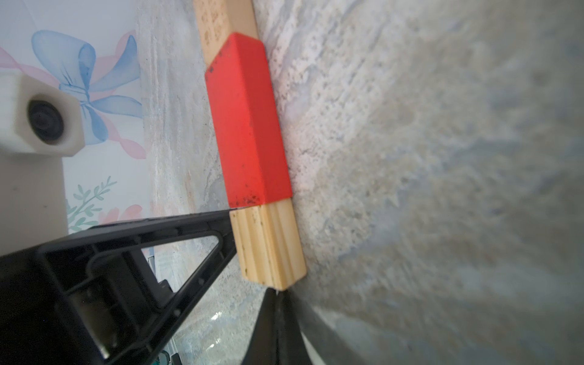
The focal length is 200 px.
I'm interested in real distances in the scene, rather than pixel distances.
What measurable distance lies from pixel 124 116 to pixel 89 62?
78 millimetres

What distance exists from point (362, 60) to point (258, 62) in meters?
0.04

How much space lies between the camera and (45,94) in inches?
3.84

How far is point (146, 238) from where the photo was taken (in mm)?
92

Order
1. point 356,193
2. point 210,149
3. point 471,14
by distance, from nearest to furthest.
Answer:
point 471,14 → point 356,193 → point 210,149

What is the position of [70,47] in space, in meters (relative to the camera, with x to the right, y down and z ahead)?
(-0.281, -0.171, 0.276)

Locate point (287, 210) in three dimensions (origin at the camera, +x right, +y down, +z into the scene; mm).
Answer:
(3, 10, 79)

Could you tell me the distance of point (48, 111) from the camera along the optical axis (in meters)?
0.10

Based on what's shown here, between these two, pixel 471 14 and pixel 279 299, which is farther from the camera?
pixel 279 299

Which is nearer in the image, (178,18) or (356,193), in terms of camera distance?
(356,193)

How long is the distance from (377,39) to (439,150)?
31 millimetres

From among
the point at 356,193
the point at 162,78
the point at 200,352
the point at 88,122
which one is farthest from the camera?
the point at 88,122

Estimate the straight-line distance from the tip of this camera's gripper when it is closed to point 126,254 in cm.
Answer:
7.7

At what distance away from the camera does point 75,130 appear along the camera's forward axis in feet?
0.36

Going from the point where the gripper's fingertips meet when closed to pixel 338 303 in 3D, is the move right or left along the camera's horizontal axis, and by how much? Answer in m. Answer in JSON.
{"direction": "right", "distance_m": 0.021}

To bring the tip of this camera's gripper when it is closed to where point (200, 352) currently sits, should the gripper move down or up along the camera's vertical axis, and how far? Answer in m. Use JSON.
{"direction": "down", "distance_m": 0.123}

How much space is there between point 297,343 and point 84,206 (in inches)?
17.67

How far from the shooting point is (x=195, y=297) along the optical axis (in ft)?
0.31

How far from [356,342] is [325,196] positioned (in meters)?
0.05

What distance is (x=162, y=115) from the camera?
21.5 centimetres

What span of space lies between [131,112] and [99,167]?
4.00 inches

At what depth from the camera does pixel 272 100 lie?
80mm

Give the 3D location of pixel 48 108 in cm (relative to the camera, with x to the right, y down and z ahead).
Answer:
(-11.2, -3.3, 9.9)

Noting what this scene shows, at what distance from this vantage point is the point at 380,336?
0.06 metres

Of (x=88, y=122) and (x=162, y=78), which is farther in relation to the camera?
(x=88, y=122)

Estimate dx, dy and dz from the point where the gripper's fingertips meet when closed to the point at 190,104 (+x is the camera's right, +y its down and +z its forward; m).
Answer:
(-0.066, -0.105, 0.058)

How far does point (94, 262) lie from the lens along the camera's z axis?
8.2 cm
